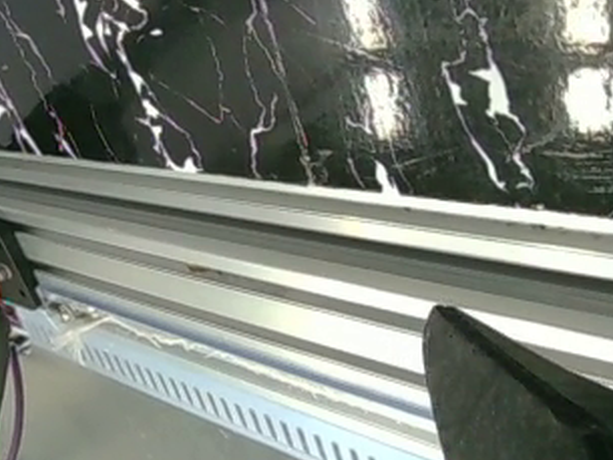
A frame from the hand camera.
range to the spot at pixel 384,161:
27.0 centimetres.
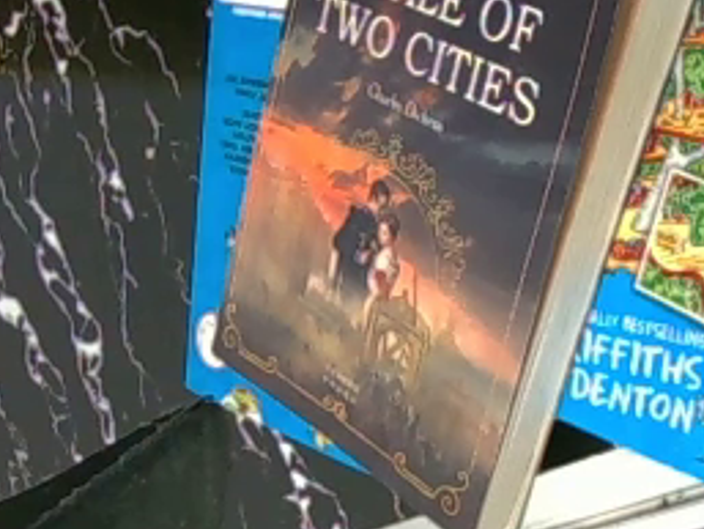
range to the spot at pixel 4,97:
61.0 centimetres.
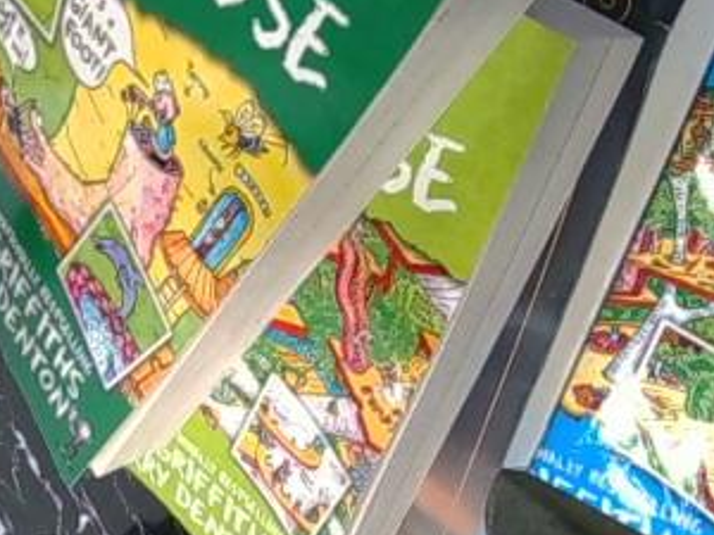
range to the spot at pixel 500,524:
14.2 centimetres.
